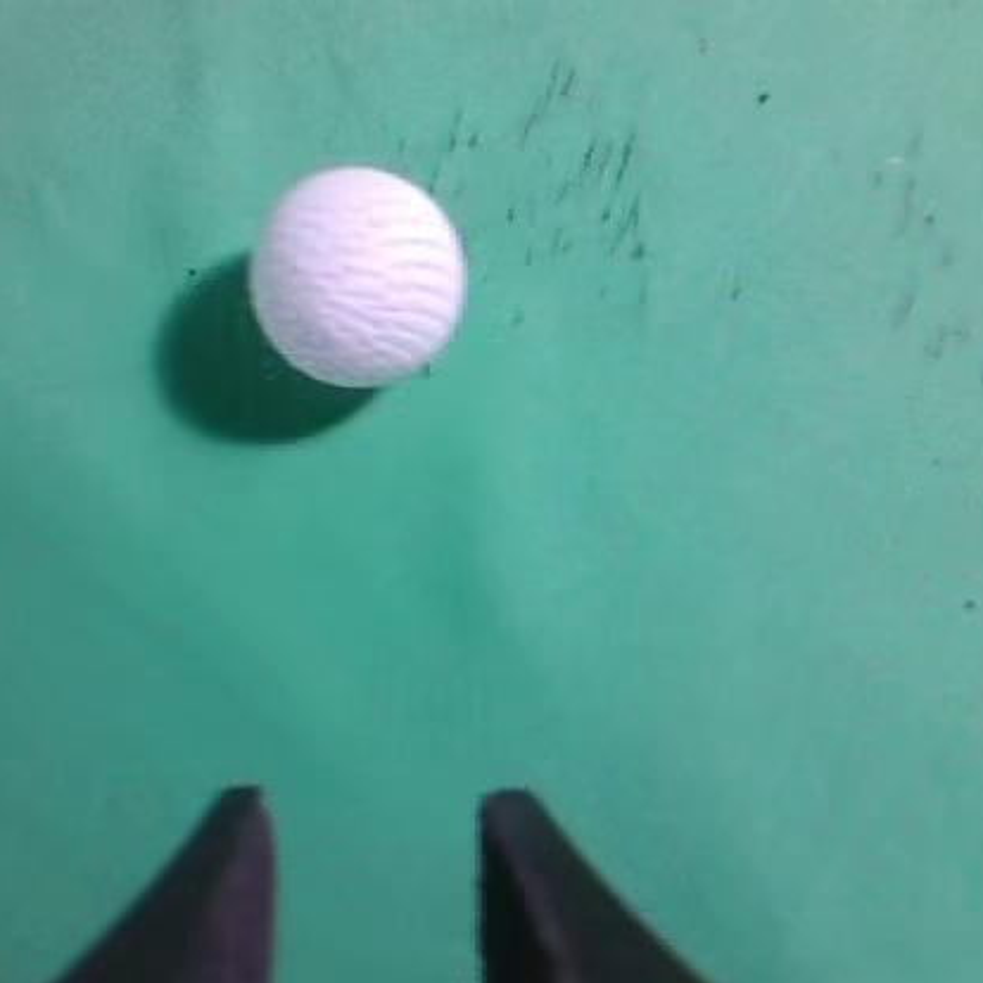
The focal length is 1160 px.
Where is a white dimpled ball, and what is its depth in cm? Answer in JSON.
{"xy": [359, 267], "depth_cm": 20.2}
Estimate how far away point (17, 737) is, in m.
0.232
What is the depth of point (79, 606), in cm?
23.5
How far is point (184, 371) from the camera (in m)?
0.243
